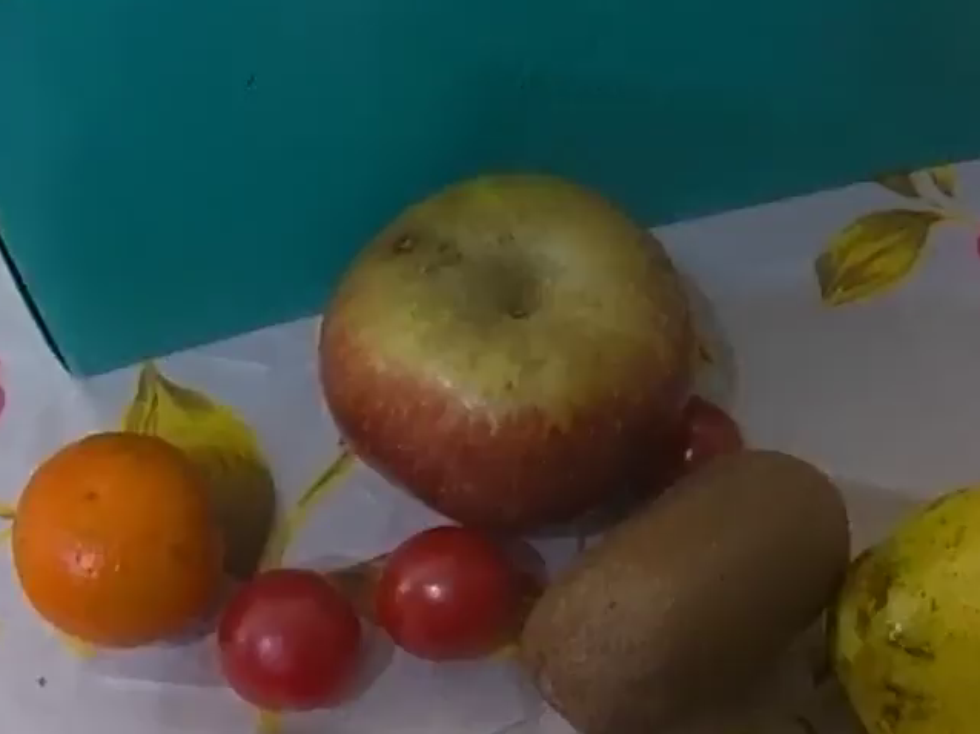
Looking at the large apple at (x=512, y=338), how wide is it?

2.6 inches

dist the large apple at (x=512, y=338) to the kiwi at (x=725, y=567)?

2.1 inches

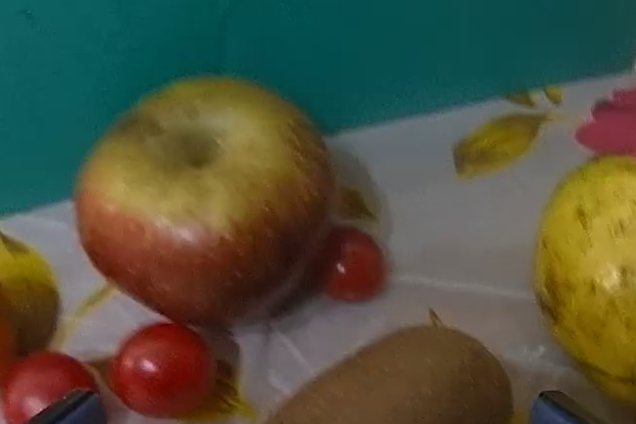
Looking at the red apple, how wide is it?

2.5 inches

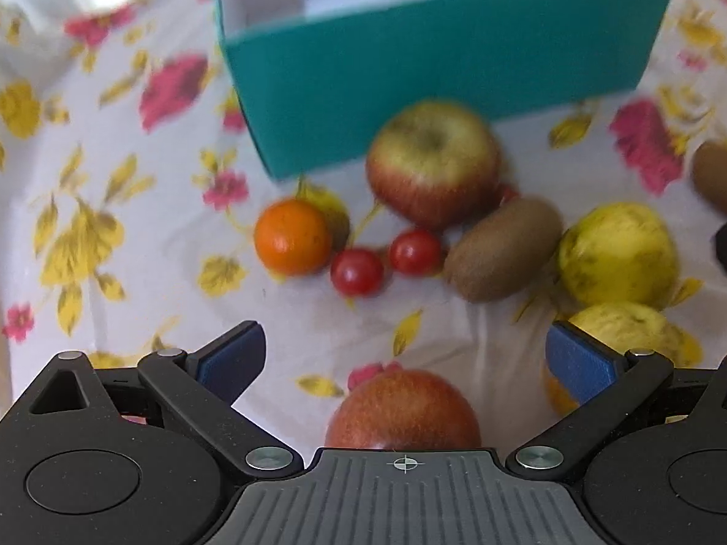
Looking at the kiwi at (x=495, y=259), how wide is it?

1.5 inches

